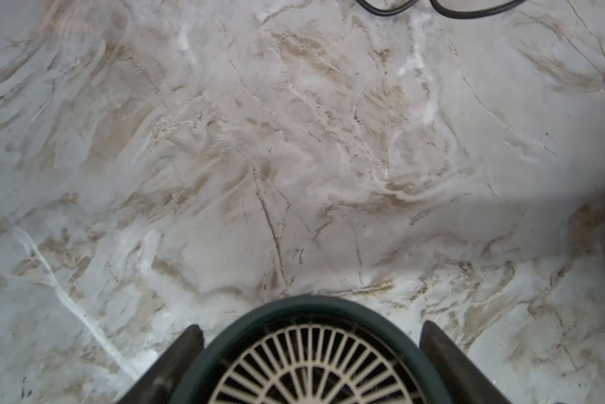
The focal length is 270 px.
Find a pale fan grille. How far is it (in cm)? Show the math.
Location: (313, 369)
Edges: (227, 369), (407, 369)
Apparent size = 407 − 227 = 180 px
True size ≈ 4.6 cm
Depth = focal length × true size ÷ apparent size = 270 × 4.6 ÷ 180 = 6.9 cm
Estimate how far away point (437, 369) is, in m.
0.075
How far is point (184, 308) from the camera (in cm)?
19.7
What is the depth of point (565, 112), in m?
0.239
